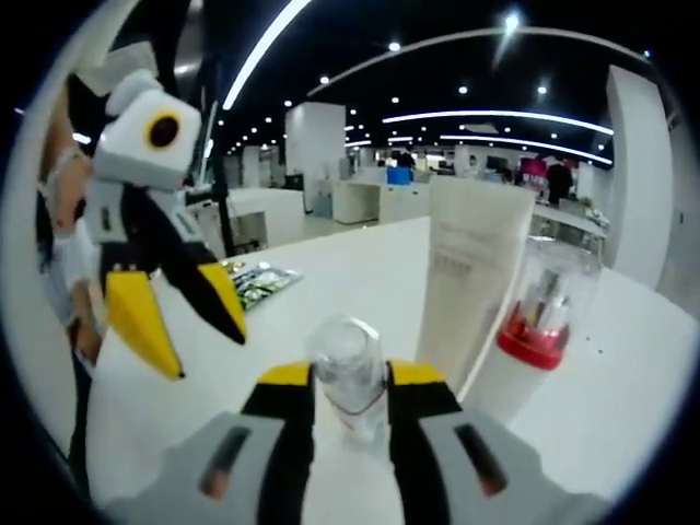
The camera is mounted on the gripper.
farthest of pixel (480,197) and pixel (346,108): pixel (346,108)
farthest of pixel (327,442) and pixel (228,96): pixel (228,96)
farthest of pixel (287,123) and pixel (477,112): pixel (287,123)
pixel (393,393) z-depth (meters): 0.08
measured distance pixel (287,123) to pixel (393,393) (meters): 5.50
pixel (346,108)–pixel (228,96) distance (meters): 2.81
